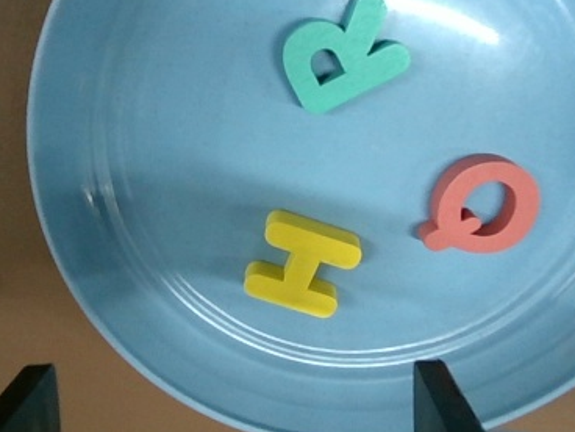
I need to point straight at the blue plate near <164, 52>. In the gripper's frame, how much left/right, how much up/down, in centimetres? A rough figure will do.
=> Left: 2 cm, then up: 9 cm
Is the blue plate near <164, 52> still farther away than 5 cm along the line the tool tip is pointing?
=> No
